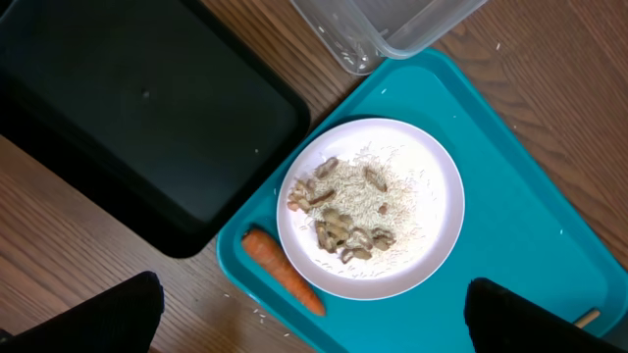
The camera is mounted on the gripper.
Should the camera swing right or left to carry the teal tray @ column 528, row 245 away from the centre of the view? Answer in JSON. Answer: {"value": "left"}
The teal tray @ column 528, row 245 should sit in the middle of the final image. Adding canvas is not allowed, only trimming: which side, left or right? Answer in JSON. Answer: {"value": "left"}
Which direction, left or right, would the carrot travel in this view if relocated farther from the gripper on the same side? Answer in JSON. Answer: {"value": "left"}
